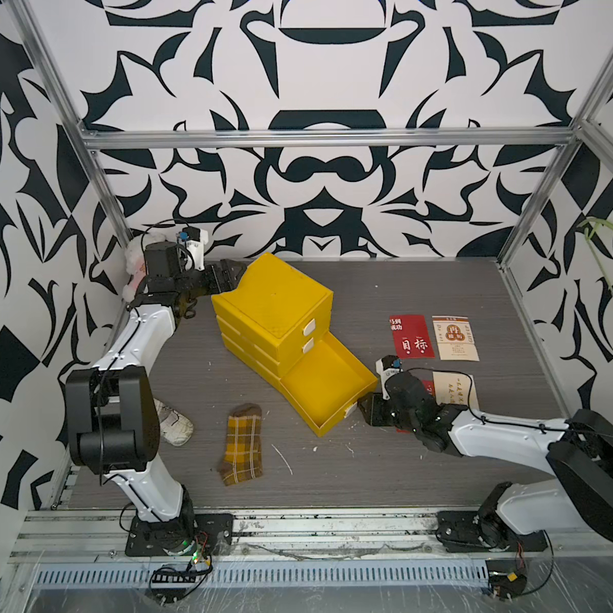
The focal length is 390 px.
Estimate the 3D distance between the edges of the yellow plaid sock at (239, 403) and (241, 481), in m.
0.17
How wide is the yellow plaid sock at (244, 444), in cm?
8.4
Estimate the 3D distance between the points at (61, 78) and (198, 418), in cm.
80.9
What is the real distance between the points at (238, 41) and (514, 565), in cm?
116.1
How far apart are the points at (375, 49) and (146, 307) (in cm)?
69.3
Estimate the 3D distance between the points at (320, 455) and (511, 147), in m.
0.89
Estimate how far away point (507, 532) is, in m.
0.65
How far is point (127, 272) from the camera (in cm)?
118.0
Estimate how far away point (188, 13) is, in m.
0.76
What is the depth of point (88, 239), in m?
1.02
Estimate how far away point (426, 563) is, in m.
0.73
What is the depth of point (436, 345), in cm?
103.4
